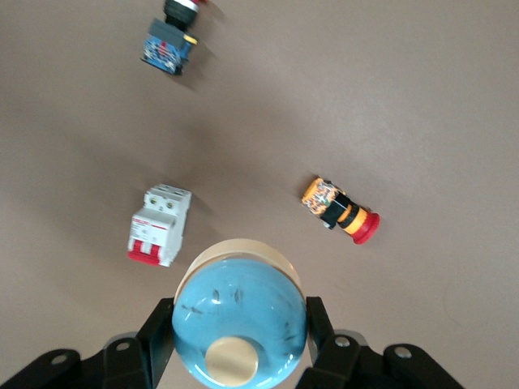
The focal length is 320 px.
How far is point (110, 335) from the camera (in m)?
0.417
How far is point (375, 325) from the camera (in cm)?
37.6
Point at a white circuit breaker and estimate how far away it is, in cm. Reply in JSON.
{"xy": [157, 224], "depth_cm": 29.7}
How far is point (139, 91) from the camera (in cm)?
32.6
